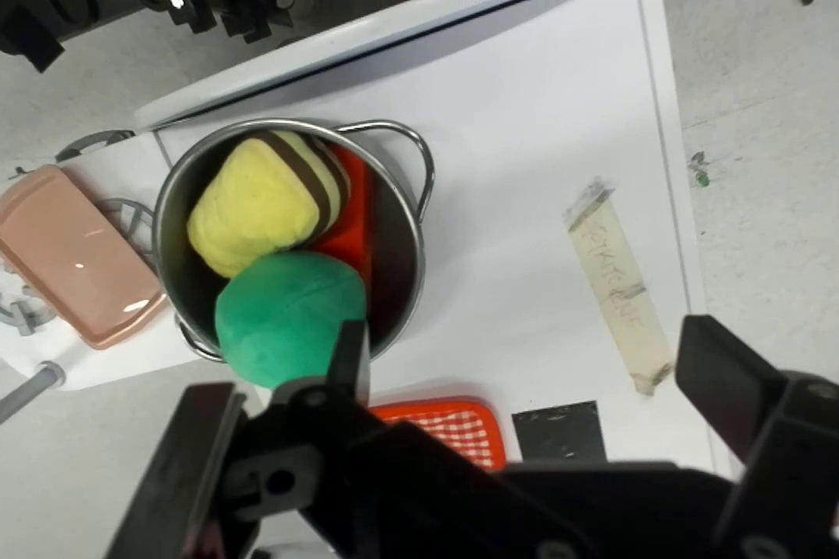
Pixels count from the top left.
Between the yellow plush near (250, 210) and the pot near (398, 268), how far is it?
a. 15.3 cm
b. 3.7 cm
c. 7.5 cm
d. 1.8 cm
c

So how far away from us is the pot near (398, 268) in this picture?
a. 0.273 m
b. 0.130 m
a

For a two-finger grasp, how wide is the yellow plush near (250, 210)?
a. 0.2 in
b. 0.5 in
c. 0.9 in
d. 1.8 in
d

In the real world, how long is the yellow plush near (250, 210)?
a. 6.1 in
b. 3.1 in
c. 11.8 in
b

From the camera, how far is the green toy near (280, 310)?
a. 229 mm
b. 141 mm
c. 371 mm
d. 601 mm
a

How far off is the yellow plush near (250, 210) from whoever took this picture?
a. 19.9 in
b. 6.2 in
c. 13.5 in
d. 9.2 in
d

